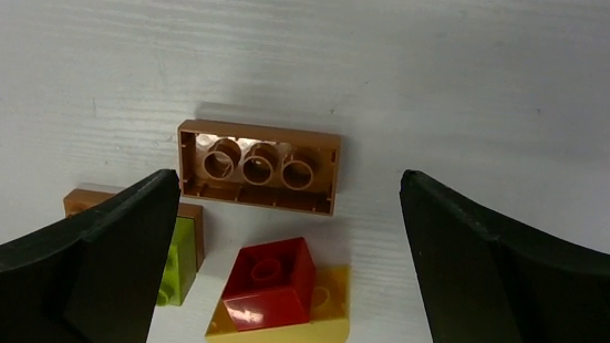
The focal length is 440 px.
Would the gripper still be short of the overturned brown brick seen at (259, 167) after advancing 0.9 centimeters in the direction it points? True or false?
true

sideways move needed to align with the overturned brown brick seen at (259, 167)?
1.1 centimeters left

